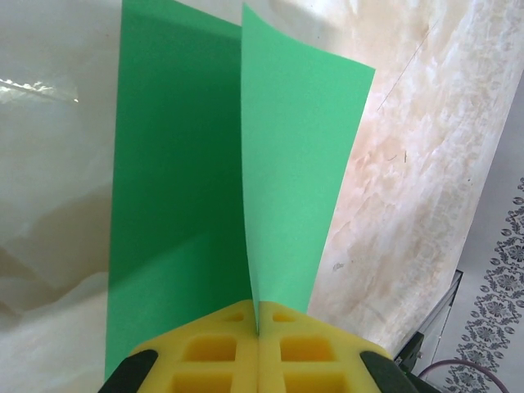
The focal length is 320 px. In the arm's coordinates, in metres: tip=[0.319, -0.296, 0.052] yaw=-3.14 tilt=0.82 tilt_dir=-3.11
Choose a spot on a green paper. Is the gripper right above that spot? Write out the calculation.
Green paper: at (178, 266)
Spot straight below the gripper: (187, 265)
Offset right in the picture ≈ -0.003 m
Offset up in the picture ≈ 0.001 m
Picture right, in the arm's axes = (cos(yaw), sin(yaw)) = (cos(-3.14), sin(-3.14)) = (-1.000, -0.002)
Picture up, in the arm's axes = (-sin(yaw), cos(yaw)) = (0.002, -1.000)
Move = offset right * picture right + offset up * picture up = -0.003 * (-1.000, -0.002) + 0.001 * (0.002, -1.000) = (0.003, -0.001) m
New position = tip + move = (0.319, -0.296) + (0.003, -0.001) = (0.322, -0.297) m
Length of the move = sqrt(0.003^2 + (-0.001)^2) = 0.003 m
Lined up (within 0.02 m)? 0.003 < 0.02, so yes
